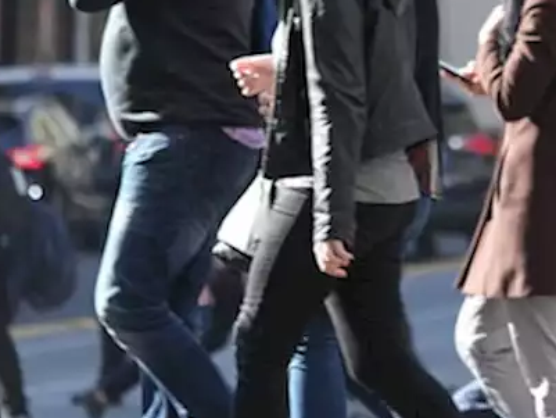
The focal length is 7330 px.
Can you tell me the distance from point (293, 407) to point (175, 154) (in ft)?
3.42

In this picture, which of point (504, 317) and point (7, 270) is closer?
point (504, 317)

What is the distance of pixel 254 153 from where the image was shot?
1865 centimetres

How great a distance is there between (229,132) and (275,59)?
1.16 meters

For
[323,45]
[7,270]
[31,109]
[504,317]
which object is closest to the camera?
[323,45]

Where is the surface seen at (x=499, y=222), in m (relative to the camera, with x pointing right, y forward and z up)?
(0.60, 19.84, -0.04)

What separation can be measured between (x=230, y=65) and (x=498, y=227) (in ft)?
6.43

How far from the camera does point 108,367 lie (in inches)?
1147

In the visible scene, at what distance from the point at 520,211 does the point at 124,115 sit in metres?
1.73

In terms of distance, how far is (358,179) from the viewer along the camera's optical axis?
17.1 meters

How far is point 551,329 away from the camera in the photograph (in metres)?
19.7

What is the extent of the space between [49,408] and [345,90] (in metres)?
14.3

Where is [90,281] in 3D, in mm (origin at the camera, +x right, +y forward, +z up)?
(-1319, 51746, -508)

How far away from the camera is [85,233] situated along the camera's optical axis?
172 feet

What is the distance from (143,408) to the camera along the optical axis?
1949 cm

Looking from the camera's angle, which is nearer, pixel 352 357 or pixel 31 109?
pixel 352 357

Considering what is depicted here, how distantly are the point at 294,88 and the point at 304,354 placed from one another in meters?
1.89

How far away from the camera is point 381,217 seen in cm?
1717

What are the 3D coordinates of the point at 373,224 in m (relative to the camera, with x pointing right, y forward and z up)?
(0.22, 17.14, -0.04)

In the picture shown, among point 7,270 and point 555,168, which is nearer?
point 555,168

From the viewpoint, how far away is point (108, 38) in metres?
18.6

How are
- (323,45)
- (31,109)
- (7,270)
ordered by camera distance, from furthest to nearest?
(31,109) > (7,270) > (323,45)

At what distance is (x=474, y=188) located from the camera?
182 feet
